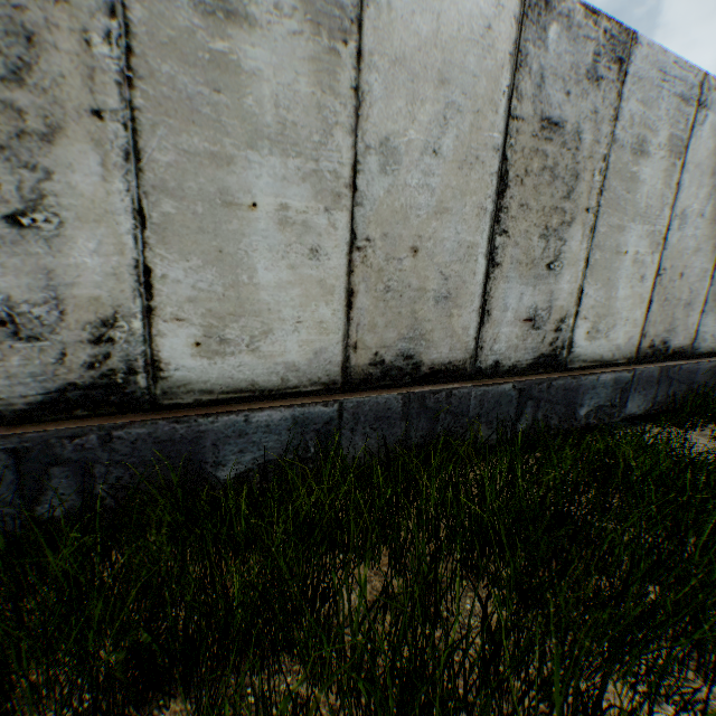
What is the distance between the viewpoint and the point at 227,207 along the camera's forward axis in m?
2.05

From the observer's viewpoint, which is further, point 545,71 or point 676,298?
point 676,298

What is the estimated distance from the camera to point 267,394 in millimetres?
2416

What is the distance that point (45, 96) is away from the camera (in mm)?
1634

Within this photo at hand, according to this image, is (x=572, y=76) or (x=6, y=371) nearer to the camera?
(x=6, y=371)

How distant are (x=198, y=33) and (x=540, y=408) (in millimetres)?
3871

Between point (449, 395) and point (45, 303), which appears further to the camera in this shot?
point (449, 395)

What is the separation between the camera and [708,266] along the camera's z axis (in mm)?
4391

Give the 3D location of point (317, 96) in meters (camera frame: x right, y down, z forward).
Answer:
(-0.24, -1.54, 2.11)

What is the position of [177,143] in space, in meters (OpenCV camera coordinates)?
(-0.95, -1.12, 1.88)

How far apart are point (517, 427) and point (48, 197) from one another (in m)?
3.85

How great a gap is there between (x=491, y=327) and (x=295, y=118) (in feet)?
7.11

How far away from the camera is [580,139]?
304 cm

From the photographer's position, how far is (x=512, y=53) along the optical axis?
8.45 ft

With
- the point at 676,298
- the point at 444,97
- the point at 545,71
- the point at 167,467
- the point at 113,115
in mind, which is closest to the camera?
the point at 113,115

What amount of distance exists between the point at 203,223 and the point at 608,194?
140 inches

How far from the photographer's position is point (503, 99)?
2635mm

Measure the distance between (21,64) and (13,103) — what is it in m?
0.17

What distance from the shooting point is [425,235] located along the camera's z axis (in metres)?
2.63

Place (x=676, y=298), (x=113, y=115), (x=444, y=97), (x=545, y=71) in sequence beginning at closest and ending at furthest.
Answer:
(x=113, y=115)
(x=444, y=97)
(x=545, y=71)
(x=676, y=298)

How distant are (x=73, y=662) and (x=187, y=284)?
1790mm

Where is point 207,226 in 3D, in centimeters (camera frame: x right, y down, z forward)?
(-85, -75, 203)

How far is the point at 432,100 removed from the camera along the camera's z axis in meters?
2.41
